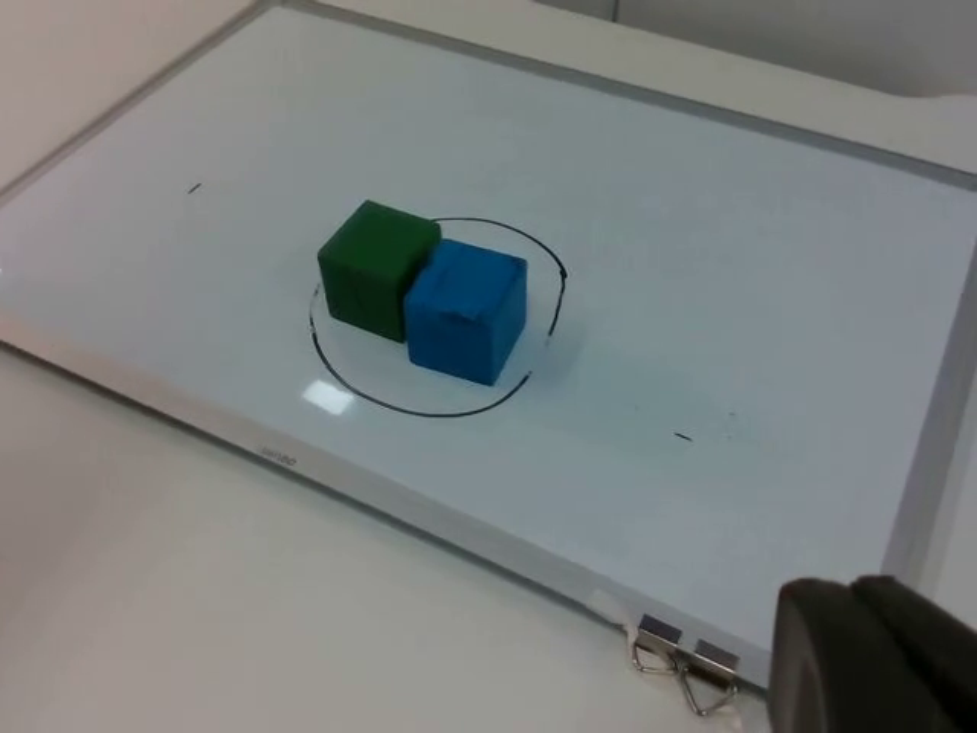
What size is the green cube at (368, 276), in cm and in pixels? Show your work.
Physical size ≈ 6.6 cm
Opposite edges: (351, 325), (392, 210)
Apparent size = √((392 - 351)² + (325 - 210)²) = 122 px
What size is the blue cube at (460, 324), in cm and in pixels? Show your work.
Physical size ≈ 6.8 cm
Opposite edges: (447, 373), (482, 249)
Apparent size = √((482 - 447)² + (373 - 249)²) = 129 px
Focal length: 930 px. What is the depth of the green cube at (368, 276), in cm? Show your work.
Depth = focal length · physical size / apparent size = 930 · 6.6 / 122 = 50.3 cm
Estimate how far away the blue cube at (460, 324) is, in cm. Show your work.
Depth = focal length · physical size / apparent size = 930 · 6.8 / 129 = 49.0 cm
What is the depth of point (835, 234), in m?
0.555
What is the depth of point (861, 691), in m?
0.089
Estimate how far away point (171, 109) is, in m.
0.667
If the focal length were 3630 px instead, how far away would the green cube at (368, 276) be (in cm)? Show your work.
Depth = focal length · physical size / apparent size = 3630 · 6.6 / 122 = 196.4 cm
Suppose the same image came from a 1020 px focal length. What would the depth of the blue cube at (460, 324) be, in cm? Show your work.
Depth = focal length · physical size / apparent size = 1020 · 6.8 / 129 = 53.8 cm
